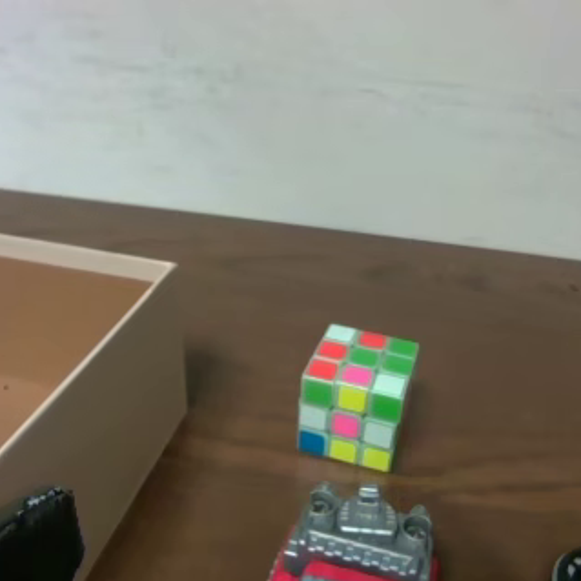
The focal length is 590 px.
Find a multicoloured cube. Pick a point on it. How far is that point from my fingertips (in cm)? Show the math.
Where the fingertips would meet: at (346, 542), depth: about 9.5 cm
Multicoloured cube: at (359, 372), depth: about 31.9 cm
Forward = object depth - fingertip depth = 31.9 - 9.5 = 22.4 cm
Right of the fingertips: about 0.7 cm
Down from the fingertips: about -0.9 cm
Total distance = sqrt(forward^2 + right^2 + down^2) = sqrt(22.4^2 + 0.7^2 + (-0.9)^2) = 22.4 cm
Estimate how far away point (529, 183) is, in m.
0.575
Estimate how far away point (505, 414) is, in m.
0.390
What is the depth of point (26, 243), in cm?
31.6
